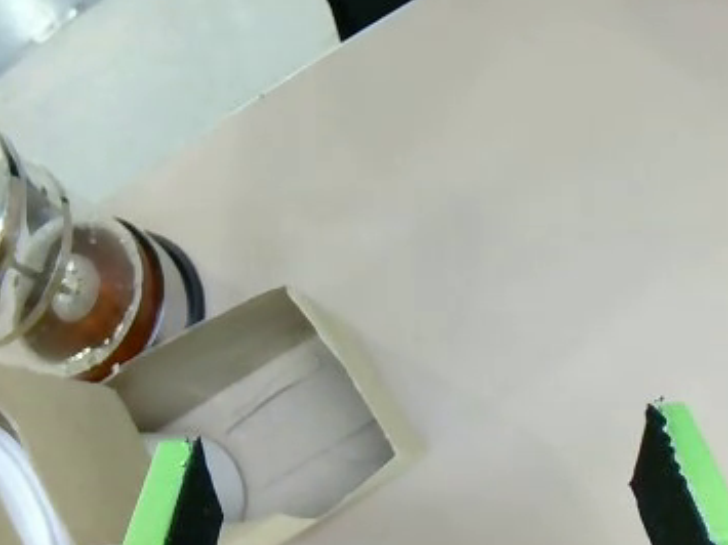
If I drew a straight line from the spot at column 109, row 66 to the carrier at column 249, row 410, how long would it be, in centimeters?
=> 142.2
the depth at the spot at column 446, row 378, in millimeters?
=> 364
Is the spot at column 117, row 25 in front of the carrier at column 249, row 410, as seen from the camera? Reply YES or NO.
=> NO.
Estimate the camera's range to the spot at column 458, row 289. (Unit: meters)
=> 0.375
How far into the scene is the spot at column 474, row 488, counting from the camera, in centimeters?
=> 34.6
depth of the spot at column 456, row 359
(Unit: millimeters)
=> 366
